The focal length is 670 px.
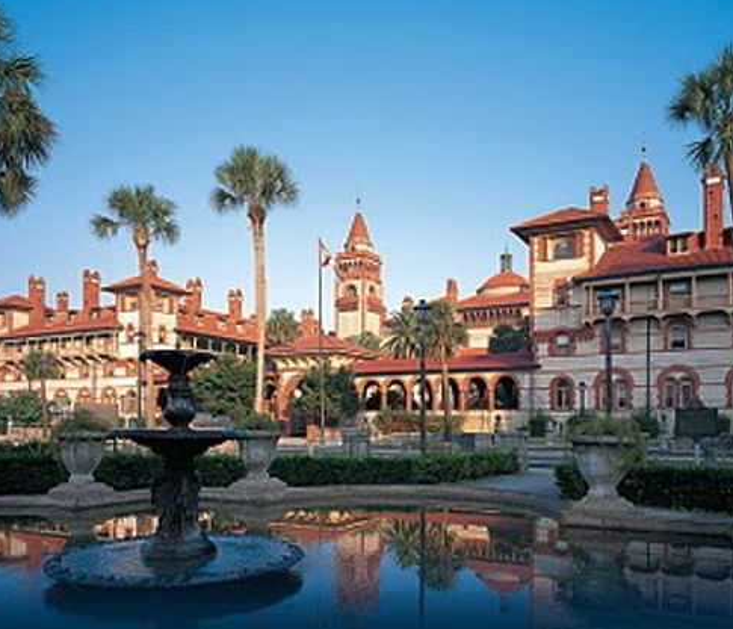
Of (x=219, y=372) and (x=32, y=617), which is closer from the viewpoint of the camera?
(x=32, y=617)

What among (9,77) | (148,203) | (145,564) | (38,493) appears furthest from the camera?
(148,203)

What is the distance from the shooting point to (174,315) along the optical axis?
64.1 metres

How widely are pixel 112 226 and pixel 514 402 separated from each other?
3310 cm

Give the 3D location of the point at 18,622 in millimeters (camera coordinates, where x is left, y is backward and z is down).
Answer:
(3684, -7155, 3266)

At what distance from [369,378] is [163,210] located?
2339cm

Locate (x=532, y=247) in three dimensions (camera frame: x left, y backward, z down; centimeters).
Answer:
(-1210, -4894, -486)

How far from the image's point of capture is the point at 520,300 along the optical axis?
72724mm

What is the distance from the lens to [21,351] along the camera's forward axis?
6863cm

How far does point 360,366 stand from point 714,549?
45275mm

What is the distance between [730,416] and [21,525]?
127 feet

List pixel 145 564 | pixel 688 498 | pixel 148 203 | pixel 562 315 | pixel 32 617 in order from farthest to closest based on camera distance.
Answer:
1. pixel 562 315
2. pixel 148 203
3. pixel 688 498
4. pixel 145 564
5. pixel 32 617

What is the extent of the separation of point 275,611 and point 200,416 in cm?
3014

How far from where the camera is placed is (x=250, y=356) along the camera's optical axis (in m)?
63.4

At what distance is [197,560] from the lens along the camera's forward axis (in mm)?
9459

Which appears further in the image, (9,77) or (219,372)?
(219,372)

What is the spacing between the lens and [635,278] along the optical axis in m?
43.3

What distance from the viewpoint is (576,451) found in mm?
12860

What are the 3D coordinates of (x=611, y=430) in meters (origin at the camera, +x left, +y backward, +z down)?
(-4.77, -12.94, 2.25)

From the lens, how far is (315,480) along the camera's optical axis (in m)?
17.4

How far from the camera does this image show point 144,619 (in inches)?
285

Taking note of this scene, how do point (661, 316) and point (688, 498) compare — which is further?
point (661, 316)

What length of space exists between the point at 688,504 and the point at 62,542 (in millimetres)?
11359
